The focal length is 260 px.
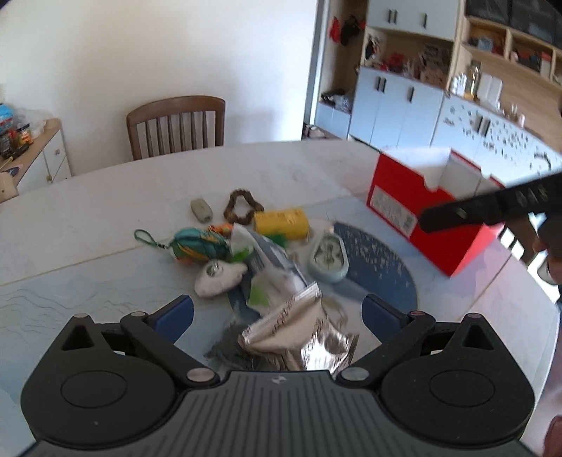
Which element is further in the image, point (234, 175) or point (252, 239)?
point (234, 175)

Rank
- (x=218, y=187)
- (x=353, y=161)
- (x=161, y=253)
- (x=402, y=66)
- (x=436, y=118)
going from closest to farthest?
(x=161, y=253)
(x=218, y=187)
(x=353, y=161)
(x=436, y=118)
(x=402, y=66)

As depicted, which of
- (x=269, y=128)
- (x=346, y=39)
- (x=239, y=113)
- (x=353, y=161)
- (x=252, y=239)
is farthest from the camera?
(x=346, y=39)

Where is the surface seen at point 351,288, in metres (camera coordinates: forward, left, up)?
(0.306, -0.088, -0.064)

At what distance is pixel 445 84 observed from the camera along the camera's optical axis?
5.109 ft

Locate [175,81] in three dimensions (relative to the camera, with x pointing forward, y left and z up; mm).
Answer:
(978, 463, 690)

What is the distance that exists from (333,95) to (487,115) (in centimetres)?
189.0

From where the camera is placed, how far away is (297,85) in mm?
1282

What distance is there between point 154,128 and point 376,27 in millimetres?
2298

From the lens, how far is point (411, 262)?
1.154 ft

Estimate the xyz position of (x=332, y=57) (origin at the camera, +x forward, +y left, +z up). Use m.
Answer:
(2.597, -0.653, 2.118)

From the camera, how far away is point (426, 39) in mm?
1596

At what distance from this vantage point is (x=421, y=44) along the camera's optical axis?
177.8cm

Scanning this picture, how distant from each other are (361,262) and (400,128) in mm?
2227

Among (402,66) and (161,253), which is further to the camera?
(402,66)

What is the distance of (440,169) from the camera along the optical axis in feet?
1.761

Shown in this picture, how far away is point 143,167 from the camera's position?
50.7 cm

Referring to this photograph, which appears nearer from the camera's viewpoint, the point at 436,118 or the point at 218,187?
the point at 218,187

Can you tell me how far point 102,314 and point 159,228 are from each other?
0.524ft

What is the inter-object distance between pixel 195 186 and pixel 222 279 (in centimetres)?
24.6

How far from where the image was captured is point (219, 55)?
99.3 centimetres

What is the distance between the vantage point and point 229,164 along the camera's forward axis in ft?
1.757

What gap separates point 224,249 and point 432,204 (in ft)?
0.933
